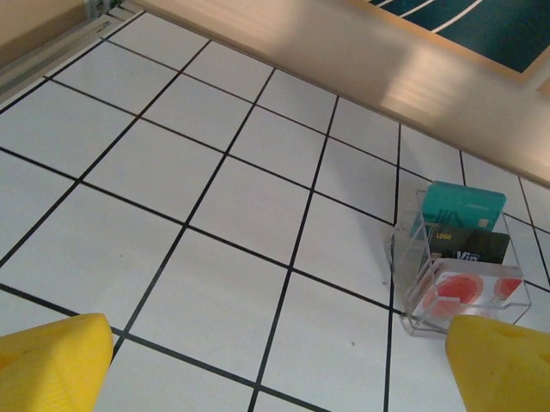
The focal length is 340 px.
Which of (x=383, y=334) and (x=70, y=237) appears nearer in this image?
(x=70, y=237)

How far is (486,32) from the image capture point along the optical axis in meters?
0.422

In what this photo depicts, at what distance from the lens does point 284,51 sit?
1.647ft

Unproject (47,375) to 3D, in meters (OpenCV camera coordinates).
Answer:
(-0.047, 0.035, 0.069)

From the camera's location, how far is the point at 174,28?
471 millimetres

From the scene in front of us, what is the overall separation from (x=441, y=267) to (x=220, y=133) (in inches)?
10.08

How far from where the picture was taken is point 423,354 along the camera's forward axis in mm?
290

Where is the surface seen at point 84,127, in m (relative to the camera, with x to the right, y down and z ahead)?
(-0.183, -0.078, 0.327)

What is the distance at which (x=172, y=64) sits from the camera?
0.423m

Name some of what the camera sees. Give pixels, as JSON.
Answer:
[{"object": "clear box", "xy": [460, 257]}]

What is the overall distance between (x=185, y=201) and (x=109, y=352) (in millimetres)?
224

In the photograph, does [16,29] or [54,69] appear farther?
[16,29]

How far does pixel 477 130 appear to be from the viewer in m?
0.513

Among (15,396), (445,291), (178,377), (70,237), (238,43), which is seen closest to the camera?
(15,396)

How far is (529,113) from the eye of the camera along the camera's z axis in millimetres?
477

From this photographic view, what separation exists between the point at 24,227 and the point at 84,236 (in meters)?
0.043

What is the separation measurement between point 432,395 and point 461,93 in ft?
1.324

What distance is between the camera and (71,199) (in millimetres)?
279
